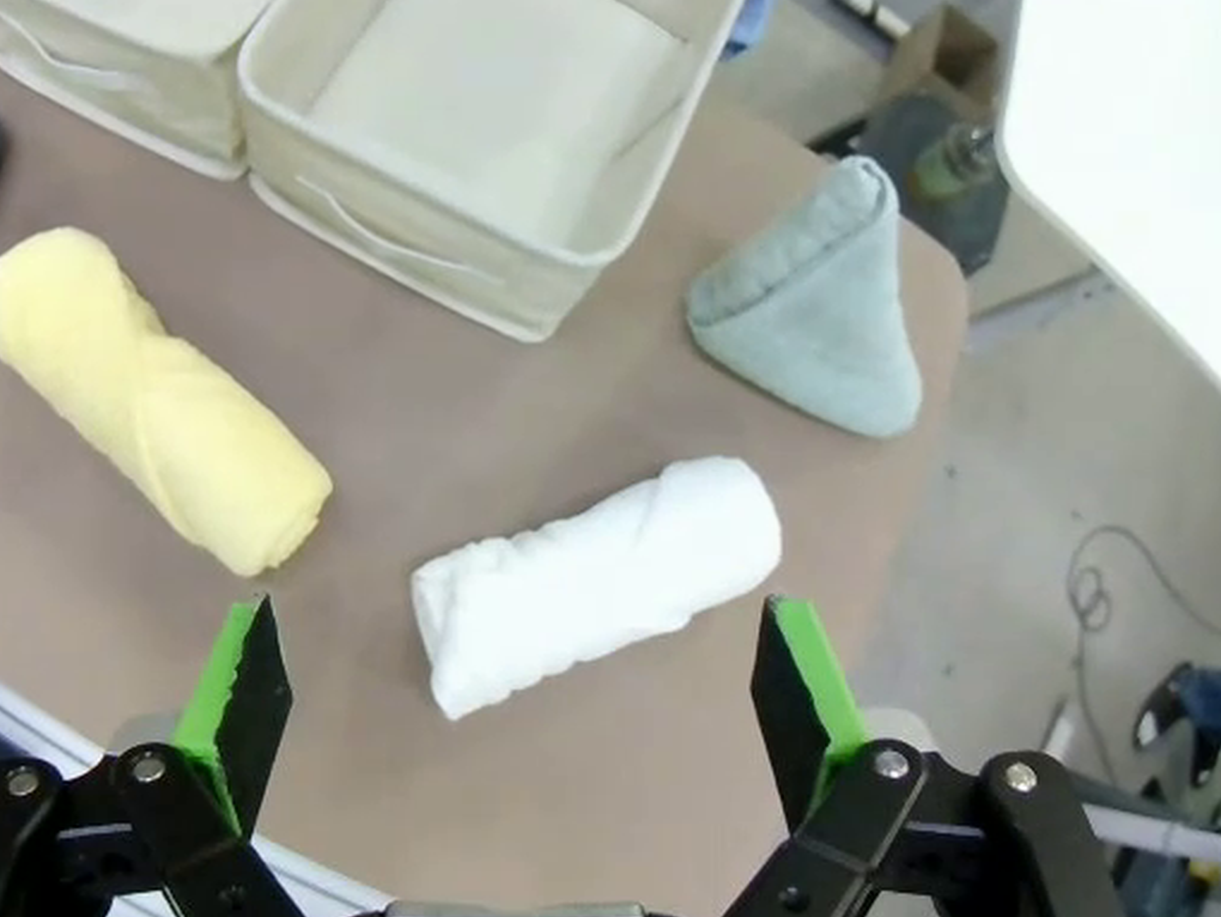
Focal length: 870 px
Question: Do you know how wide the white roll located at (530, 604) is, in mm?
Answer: Approximately 76 mm

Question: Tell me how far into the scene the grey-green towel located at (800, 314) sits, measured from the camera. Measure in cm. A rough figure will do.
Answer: Approximately 47 cm

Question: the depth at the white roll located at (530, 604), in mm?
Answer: Approximately 445 mm

